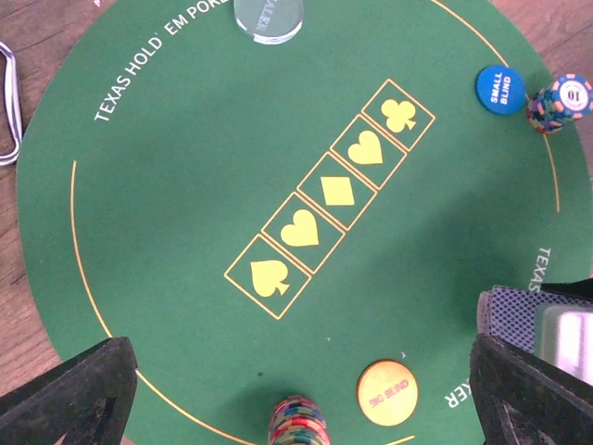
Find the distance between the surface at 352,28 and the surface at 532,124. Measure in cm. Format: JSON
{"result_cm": 19.1}
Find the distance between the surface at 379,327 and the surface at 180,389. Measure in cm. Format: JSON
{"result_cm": 16.1}
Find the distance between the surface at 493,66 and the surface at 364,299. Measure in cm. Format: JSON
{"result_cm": 25.1}
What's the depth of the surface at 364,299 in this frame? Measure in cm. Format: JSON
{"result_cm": 29.6}
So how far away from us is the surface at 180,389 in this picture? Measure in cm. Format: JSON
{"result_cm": 26.9}
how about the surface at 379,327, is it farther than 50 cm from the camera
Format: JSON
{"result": false}
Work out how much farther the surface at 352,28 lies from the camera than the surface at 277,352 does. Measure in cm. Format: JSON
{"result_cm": 4.7}
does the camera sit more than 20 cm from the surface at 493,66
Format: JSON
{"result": true}
